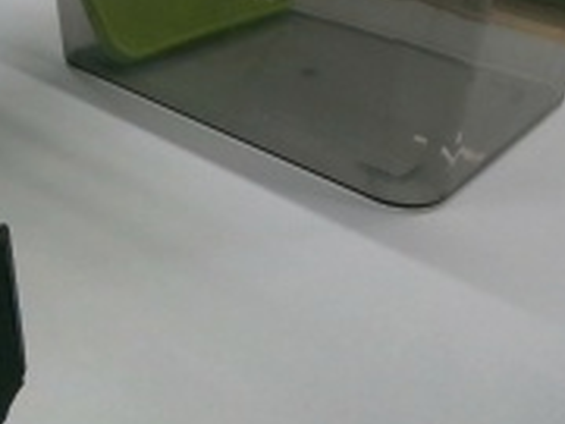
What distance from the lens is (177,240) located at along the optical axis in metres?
0.24

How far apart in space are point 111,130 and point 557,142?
0.20m

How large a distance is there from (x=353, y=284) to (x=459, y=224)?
0.187 ft

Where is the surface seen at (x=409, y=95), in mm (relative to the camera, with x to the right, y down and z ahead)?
(44, -40, 236)

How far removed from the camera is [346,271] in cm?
22.8

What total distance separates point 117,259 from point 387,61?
112 millimetres

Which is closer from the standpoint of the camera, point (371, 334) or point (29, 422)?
point (29, 422)

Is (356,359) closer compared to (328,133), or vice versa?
(356,359)

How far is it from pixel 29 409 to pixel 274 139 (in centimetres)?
14.8

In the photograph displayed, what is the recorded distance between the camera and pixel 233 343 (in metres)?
0.20

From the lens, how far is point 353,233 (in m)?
0.25

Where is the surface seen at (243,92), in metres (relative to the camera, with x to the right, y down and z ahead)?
(-0.016, -0.049, 0.282)

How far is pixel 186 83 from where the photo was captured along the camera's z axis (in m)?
0.30

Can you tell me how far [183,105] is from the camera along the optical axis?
0.31m

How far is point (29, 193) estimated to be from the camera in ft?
0.84

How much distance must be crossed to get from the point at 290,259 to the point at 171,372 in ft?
0.20

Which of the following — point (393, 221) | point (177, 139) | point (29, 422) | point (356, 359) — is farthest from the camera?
point (177, 139)

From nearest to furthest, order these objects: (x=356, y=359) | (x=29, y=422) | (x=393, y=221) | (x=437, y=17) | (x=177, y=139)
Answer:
(x=29, y=422) < (x=356, y=359) < (x=437, y=17) < (x=393, y=221) < (x=177, y=139)

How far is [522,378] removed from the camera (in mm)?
193

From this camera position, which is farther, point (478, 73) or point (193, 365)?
point (478, 73)

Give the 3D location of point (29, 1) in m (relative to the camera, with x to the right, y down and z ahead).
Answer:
(-0.165, -0.138, 0.442)

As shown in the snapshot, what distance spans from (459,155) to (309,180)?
5.9cm

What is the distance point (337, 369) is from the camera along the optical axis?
0.630 feet
